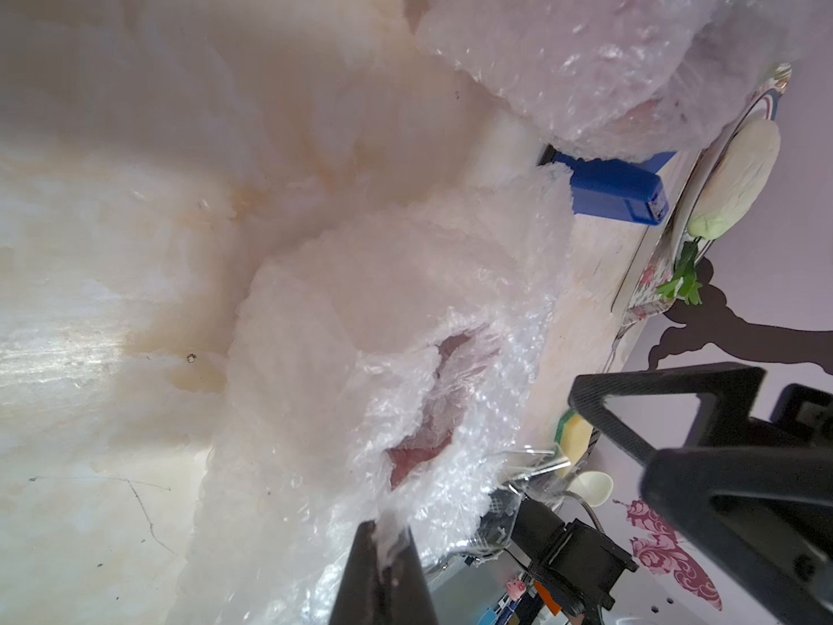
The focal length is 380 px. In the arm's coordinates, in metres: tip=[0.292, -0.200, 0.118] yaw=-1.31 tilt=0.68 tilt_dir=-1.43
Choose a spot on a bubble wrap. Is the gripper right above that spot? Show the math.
Bubble wrap: at (632, 77)
Going straight down, the gripper lands at: (227, 358)
Gap right in the image ≈ 0.095 m
Gap up in the image ≈ 0.094 m
Image right, in the arm's axes = (cos(yaw), sin(yaw)) = (cos(-1.31), sin(-1.31)) = (0.258, -0.966)
Image up, in the arm's axes = (-sin(yaw), cos(yaw)) = (0.966, 0.258)
Move = gap right · image right + gap up · image up = 0.095 · (0.258, -0.966) + 0.094 · (0.966, 0.258) = (0.115, -0.068) m
Target = tip + move = (0.292, -0.200) + (0.115, -0.068) = (0.407, -0.268) m
Distance to move = √(0.115² + (-0.068)²) = 0.134 m
Lined up (within 0.02 m)? 0.134 ≥ 0.02, so no
